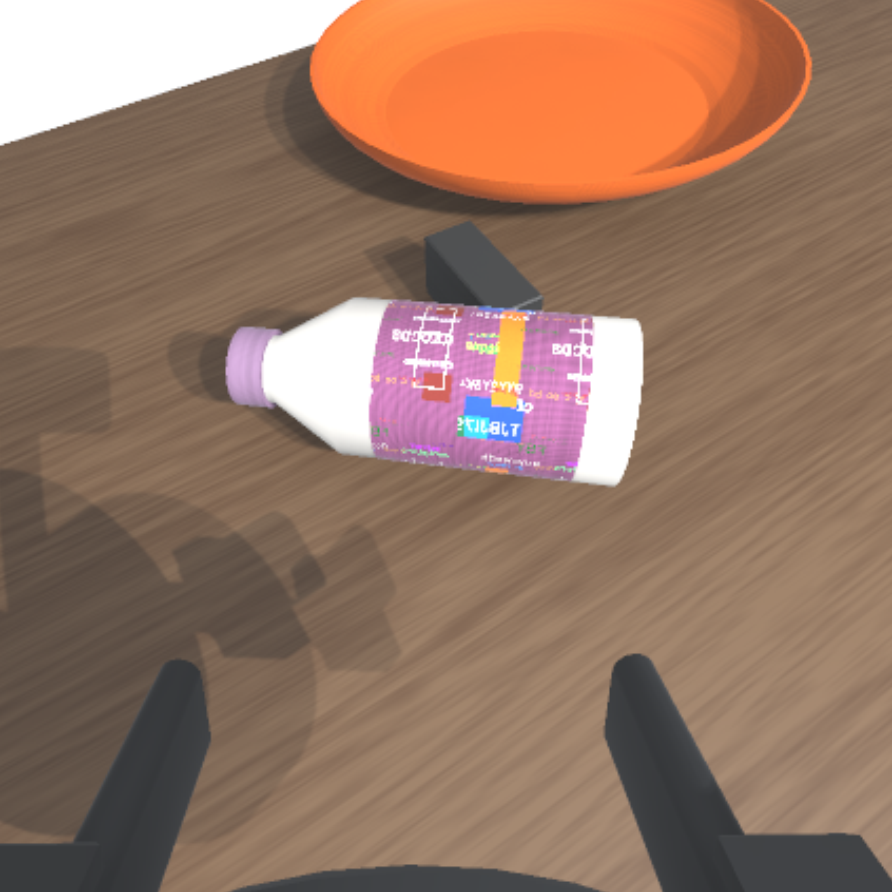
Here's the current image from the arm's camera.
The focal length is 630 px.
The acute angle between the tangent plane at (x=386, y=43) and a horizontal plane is 32 degrees.
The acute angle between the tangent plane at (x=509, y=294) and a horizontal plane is 1 degree.
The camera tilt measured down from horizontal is 55 degrees.
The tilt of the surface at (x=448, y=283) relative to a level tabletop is 89 degrees.
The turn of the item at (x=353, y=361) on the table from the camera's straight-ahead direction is 81 degrees.
